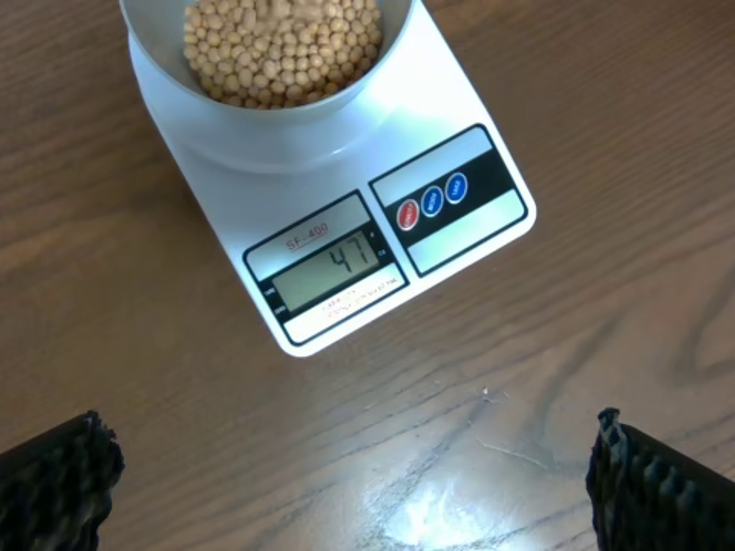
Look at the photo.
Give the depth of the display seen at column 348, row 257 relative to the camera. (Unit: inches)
9.9 inches
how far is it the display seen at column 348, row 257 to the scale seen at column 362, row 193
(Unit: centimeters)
3.3 centimeters
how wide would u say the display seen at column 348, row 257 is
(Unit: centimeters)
1.8 centimeters
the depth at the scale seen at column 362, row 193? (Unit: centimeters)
25.1 centimeters
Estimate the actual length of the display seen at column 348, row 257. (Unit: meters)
0.051 meters
